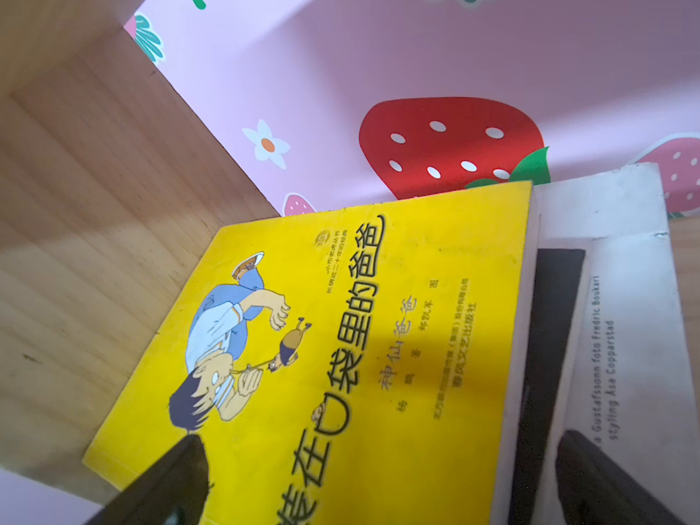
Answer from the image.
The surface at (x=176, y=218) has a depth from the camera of 9.5 inches.
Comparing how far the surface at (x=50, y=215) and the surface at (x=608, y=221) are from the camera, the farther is the surface at (x=50, y=215).
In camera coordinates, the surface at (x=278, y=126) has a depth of 16.4 inches.
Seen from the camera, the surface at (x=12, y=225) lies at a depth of 7.4 inches.
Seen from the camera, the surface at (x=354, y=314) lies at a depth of 6.0 inches.
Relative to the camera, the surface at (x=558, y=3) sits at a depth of 8.6 inches.
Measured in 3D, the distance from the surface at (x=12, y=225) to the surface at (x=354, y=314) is 6.6 inches.
